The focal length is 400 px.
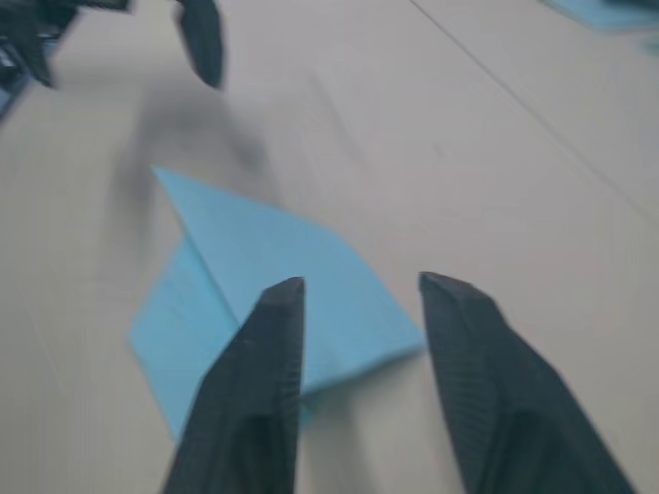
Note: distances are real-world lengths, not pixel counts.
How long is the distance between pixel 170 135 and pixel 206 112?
34mm

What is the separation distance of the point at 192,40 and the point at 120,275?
121 mm

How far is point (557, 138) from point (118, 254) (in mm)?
289

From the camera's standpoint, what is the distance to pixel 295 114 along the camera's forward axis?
282 millimetres

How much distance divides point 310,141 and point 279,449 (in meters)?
0.223

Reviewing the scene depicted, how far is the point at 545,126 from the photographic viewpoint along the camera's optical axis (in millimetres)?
292

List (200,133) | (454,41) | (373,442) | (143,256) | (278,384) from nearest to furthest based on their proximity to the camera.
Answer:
(278,384)
(373,442)
(143,256)
(200,133)
(454,41)

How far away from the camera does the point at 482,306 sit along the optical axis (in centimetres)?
7.5

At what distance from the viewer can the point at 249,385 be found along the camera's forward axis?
0.204 ft

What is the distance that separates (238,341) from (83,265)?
151 millimetres

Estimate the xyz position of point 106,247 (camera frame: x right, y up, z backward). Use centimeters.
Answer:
(-10.8, -0.1, -19.2)

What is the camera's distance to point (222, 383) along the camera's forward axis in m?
0.063

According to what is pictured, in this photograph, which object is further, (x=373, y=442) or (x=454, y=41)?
(x=454, y=41)

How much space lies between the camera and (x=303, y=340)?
0.279 feet

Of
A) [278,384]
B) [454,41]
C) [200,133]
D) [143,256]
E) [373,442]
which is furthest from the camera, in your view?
[454,41]

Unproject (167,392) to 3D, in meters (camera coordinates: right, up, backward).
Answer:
(-0.059, -0.053, -0.144)

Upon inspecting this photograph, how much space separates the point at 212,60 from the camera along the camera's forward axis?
7.88 inches

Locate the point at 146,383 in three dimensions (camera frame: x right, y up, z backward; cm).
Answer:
(-6.8, -5.1, -14.7)

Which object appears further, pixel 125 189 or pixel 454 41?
pixel 454 41

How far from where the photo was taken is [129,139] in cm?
25.5

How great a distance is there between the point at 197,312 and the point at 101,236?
0.072 meters

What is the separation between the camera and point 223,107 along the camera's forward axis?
28.4 cm

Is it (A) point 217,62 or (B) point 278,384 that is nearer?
(B) point 278,384
